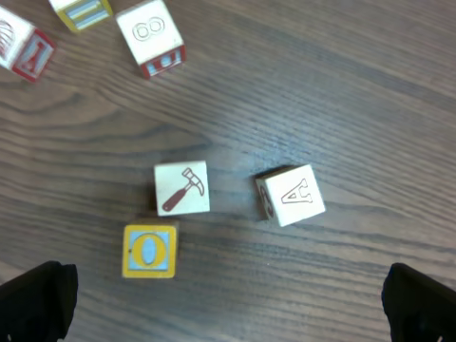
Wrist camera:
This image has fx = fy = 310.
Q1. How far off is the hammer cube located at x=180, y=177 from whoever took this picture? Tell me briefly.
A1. Close to 18 centimeters.

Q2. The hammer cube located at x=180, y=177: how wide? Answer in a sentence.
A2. I'd put it at 3 centimeters.

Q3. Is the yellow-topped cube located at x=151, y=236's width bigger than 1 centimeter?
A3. yes

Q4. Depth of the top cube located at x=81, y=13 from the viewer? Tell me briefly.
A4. Depth: 19 centimeters.

